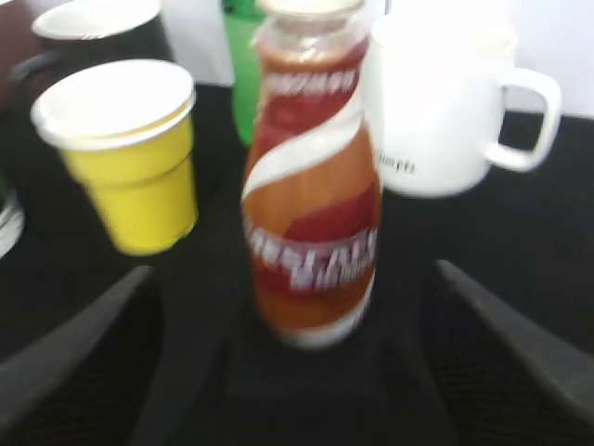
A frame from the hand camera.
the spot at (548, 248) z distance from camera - 8.2 inches
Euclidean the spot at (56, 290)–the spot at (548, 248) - 8.9 inches
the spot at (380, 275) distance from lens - 8.0 inches
